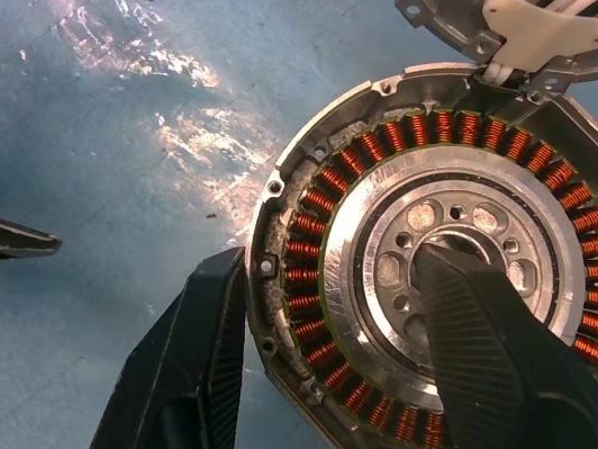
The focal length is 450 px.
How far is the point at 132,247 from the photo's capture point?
141 millimetres

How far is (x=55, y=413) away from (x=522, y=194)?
0.145 meters

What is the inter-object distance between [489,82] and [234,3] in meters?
0.097

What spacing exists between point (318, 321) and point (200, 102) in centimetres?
8.6

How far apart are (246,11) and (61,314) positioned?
12.0 centimetres

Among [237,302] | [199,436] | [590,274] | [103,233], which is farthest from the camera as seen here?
[103,233]

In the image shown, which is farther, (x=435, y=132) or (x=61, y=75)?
(x=61, y=75)

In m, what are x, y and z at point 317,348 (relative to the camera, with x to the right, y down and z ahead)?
(0.004, 0.030, 0.107)

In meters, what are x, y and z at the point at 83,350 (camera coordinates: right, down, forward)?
(-0.066, 0.039, 0.135)

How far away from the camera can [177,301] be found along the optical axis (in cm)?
7.9

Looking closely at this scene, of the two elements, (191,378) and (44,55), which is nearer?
(191,378)

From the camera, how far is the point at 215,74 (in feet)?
0.497

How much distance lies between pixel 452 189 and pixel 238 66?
0.085m

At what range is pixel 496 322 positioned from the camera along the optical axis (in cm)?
7.0

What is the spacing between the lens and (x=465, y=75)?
4.23 inches

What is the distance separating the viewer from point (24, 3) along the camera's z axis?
16.1cm

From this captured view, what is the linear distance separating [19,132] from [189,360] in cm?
13.0

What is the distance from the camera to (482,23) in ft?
0.299

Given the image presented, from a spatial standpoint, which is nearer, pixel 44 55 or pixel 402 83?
pixel 402 83

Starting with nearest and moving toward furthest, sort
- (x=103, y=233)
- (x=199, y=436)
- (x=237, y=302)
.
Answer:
(x=199, y=436), (x=237, y=302), (x=103, y=233)

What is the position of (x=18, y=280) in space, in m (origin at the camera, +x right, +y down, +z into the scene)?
(-0.091, 0.018, 0.141)

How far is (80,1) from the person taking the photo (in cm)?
16.0

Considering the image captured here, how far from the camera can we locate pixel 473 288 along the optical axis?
77mm
